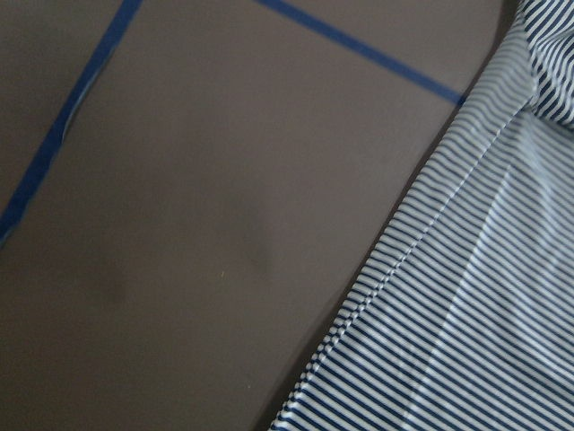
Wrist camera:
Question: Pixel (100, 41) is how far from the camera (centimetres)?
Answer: 24.6 cm

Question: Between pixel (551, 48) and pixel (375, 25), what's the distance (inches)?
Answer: 5.5 in

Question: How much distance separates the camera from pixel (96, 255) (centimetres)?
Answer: 23.2 cm

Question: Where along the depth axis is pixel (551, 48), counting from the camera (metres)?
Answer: 0.311 m

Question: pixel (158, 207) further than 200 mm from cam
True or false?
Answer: true

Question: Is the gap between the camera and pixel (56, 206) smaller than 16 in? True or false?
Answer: true

